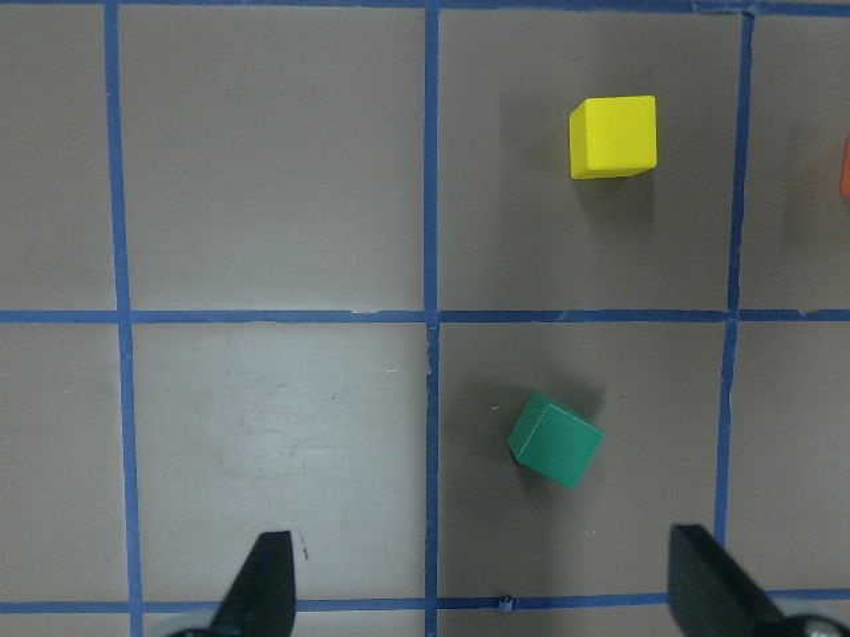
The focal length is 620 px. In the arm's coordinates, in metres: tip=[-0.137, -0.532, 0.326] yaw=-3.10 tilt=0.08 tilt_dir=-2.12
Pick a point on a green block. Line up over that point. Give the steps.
Green block: at (553, 441)
Going straight down, the gripper lands at: (429, 372)
Error right in the picture ≈ 0.087 m
Error up in the picture ≈ -0.047 m
Picture right, in the arm's axes = (cos(yaw), sin(yaw)) = (cos(-3.10), sin(-3.10)) = (-0.999, -0.042)
Picture up, in the arm's axes = (-sin(yaw), cos(yaw)) = (0.042, -0.999)
Move = error right · picture right + error up · picture up = 0.087 · (-0.999, -0.042) + (-0.047) · (0.042, -0.999) = (-0.089, 0.043) m
Target = tip + move = (-0.137, -0.532) + (-0.089, 0.043) = (-0.226, -0.489) m
Length of the move = √((-0.089)² + 0.043²) = 0.099 m
Lined up to begin with (within 0.02 m)? 0.099 ≥ 0.02, so no
